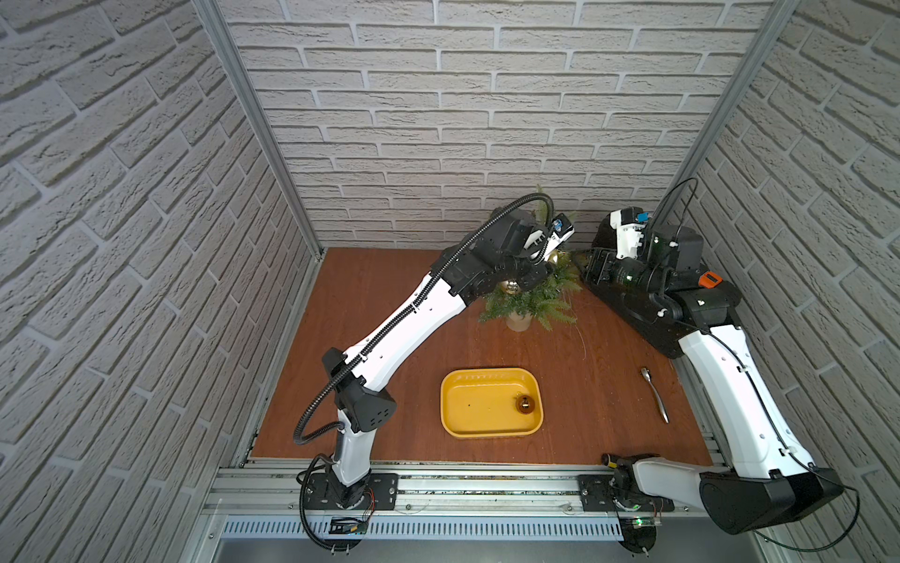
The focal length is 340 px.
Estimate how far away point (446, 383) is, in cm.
85.9
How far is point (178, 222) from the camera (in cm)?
65.0
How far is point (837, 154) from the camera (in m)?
0.605
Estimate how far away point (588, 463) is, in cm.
80.4
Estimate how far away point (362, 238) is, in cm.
123.0
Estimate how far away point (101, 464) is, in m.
0.522
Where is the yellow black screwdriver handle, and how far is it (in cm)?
(611, 460), 78.0 cm
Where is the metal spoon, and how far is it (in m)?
(646, 372), 0.921 m
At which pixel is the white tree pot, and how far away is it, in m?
(515, 323), 1.003 m
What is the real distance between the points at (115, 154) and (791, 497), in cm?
100.6
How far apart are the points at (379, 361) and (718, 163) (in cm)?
100.0
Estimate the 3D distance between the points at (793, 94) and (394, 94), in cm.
86.9
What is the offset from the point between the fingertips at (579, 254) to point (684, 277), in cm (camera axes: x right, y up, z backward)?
8.8, -5.2, 19.8
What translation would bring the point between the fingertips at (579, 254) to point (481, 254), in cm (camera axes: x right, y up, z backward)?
-21.4, -1.7, 17.6
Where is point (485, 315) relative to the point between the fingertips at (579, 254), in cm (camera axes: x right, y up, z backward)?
-18.1, -14.8, -22.9
